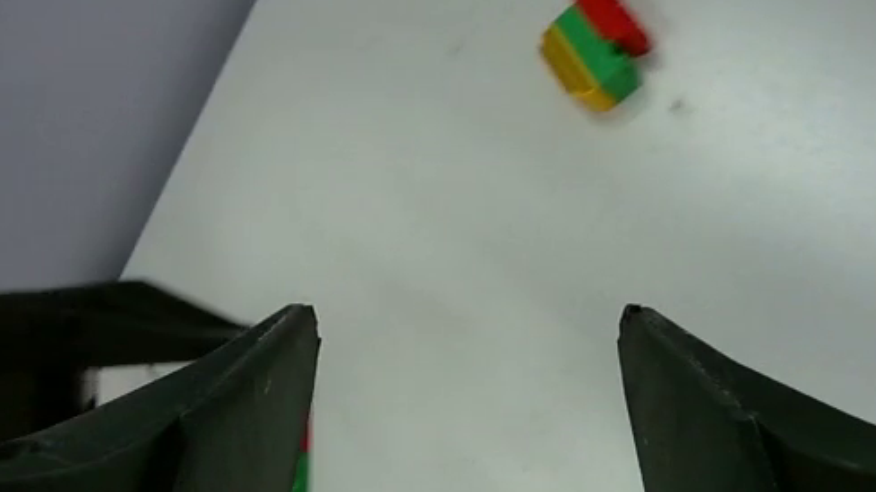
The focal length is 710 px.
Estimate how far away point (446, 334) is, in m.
0.504
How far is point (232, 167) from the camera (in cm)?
69.5
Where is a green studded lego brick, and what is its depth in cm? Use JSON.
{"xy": [613, 69], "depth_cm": 43.8}
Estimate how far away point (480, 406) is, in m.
0.476
